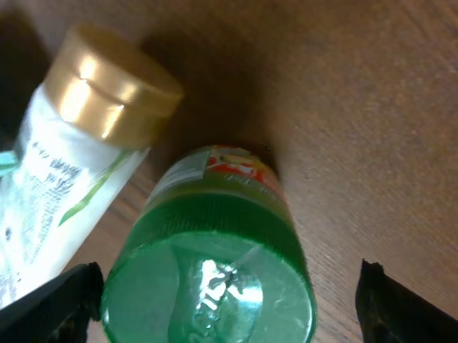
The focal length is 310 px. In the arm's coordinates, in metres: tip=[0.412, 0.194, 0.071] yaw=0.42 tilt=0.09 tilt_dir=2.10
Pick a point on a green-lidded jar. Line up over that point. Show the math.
Green-lidded jar: pixel (208, 284)
Going straight down, the gripper lands at: (220, 283)
Offset right in the image ≈ -0.005 m
Offset up in the image ≈ 0.002 m
Image right, in the arm's axes = (cos(yaw), sin(yaw)) = (cos(0.42), sin(0.42)) = (0.913, 0.408)
Image up, in the arm's axes = (-sin(yaw), cos(yaw)) = (-0.408, 0.913)
Move = offset right × image right + offset up × image up = -0.005 × (0.913, 0.408) + 0.002 × (-0.408, 0.913) = (-0.005, 0.000) m
Target = tip + move = (0.412, 0.194) + (-0.005, 0.000) = (0.407, 0.194) m
Length of the move = √((-0.005)² + 0.000²) = 0.005 m
Lined up before moving (within 0.02 m)? 0.005 < 0.02, so yes
